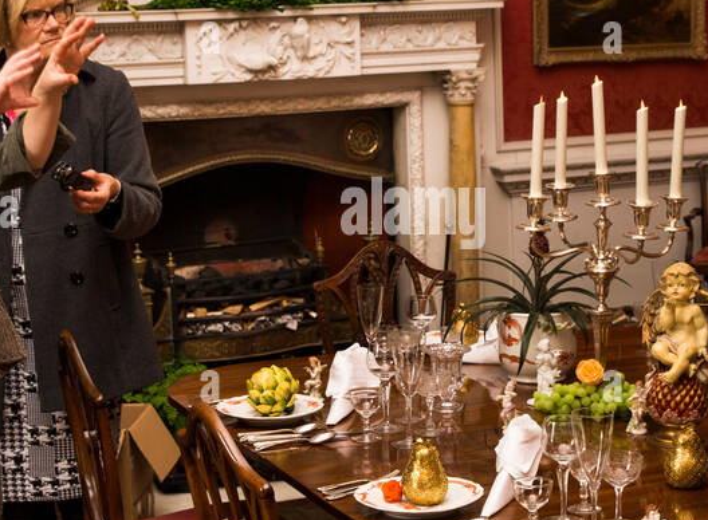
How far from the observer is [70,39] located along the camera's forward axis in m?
2.93

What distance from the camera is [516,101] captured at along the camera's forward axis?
282 inches

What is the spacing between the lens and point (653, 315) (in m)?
3.17

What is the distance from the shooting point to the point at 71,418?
346cm

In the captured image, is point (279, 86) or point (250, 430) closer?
point (250, 430)

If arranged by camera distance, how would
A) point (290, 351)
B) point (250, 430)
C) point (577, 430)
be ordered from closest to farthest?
point (577, 430), point (250, 430), point (290, 351)

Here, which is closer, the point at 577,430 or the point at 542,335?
the point at 577,430

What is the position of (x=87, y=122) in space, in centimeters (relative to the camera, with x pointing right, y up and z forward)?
(-68, 35, 395)

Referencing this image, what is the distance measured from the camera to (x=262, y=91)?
663 cm

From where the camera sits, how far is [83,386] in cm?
332

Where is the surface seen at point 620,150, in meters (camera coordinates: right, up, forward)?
(1.25, 0.51, 7.21)

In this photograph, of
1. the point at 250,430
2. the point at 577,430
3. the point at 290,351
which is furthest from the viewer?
the point at 290,351

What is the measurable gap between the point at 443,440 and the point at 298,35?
11.1 ft

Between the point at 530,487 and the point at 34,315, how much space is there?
1.55 m

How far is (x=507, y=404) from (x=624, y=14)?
4.20 metres

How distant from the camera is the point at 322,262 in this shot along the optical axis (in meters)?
7.02

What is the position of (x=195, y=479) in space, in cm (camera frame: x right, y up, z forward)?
(-31, -43, 302)

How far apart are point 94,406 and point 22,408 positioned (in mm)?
634

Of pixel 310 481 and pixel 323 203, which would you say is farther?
pixel 323 203

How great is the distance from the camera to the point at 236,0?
632 centimetres

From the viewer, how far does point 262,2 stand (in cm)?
636

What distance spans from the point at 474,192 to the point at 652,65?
1151 mm

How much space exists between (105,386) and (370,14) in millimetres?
3135
